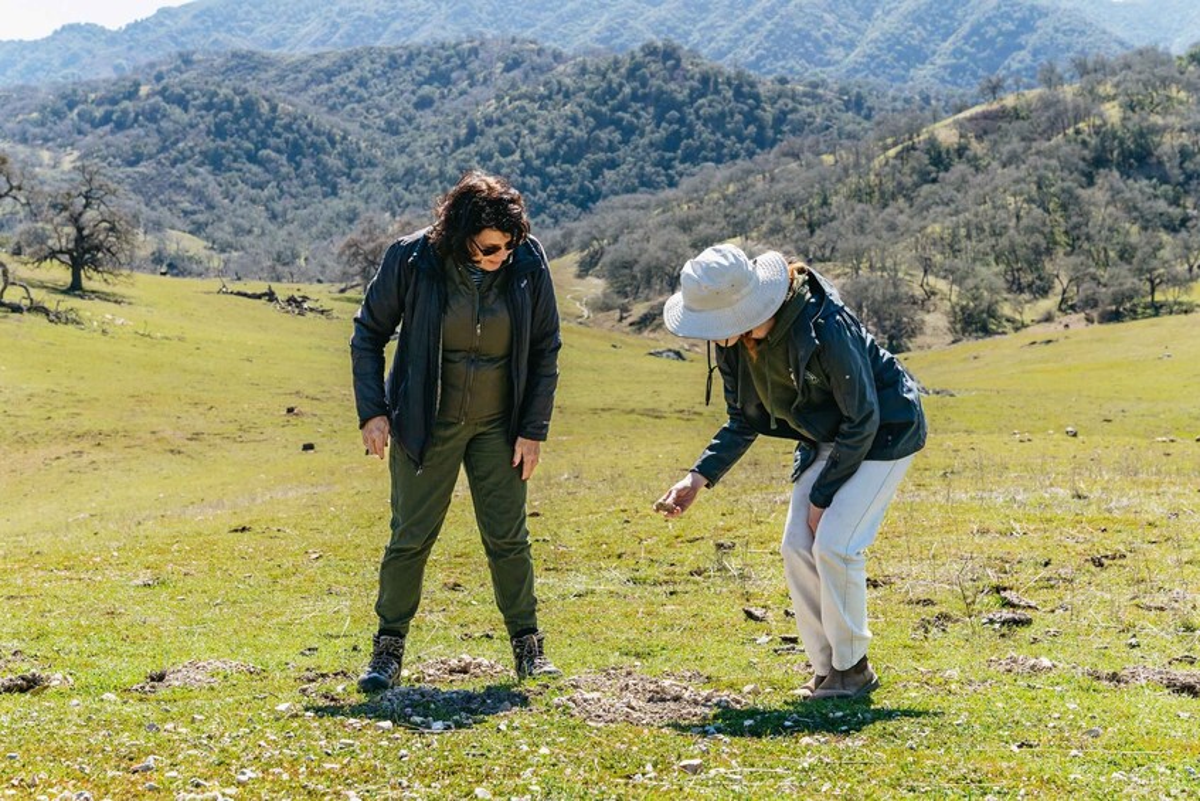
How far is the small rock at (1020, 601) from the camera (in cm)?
1052.7
